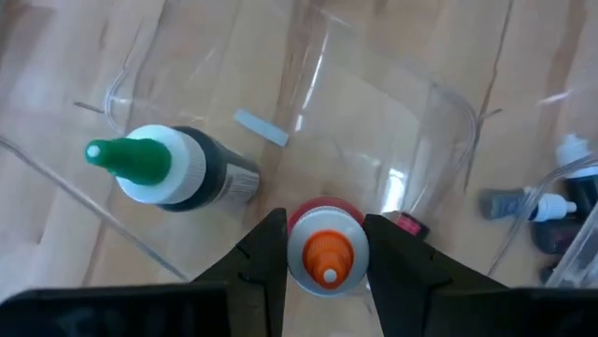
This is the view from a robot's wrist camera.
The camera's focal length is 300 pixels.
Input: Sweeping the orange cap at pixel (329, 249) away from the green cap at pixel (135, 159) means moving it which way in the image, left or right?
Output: right
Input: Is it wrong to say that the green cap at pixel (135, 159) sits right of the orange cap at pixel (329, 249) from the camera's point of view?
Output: yes
